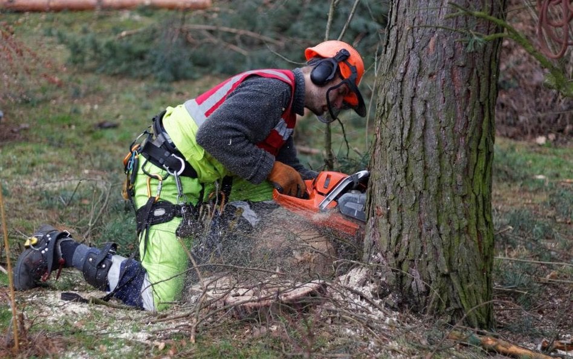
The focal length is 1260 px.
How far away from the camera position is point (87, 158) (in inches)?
553

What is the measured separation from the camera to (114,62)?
20.7 meters

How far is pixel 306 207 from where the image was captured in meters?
7.85

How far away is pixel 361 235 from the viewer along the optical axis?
7.53 meters

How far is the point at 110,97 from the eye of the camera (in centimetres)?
1917

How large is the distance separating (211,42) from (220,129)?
45.1 feet

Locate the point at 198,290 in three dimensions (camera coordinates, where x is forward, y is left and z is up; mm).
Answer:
(6848, 477, -603)

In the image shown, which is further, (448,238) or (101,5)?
(101,5)

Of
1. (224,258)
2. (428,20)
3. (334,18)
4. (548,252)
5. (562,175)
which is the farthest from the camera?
(334,18)

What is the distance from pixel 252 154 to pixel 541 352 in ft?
7.71

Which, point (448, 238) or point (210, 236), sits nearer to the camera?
point (448, 238)

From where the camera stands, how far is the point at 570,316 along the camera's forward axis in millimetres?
7137

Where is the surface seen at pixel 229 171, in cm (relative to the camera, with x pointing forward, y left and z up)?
(772, 35, 5)

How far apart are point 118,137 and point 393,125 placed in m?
10.2

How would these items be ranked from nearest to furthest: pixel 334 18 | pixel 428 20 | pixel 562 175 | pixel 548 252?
pixel 428 20
pixel 548 252
pixel 562 175
pixel 334 18

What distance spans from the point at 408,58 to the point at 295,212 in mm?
2083

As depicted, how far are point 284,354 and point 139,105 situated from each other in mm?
13319

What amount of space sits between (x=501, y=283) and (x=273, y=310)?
227cm

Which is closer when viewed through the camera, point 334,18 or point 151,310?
point 151,310

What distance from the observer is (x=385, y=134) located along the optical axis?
638 cm

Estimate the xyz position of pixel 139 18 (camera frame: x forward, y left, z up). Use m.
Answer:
(23.81, 2.78, 3.03)

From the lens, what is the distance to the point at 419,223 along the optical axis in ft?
20.3

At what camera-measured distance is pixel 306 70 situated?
7934 millimetres
